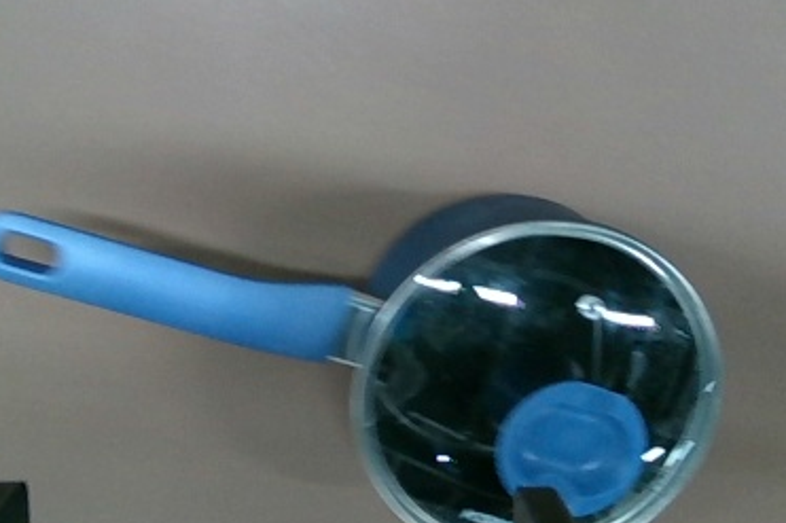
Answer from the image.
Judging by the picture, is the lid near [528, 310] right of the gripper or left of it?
Right.
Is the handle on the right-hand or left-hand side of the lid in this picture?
Left.
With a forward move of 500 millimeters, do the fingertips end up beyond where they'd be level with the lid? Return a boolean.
True
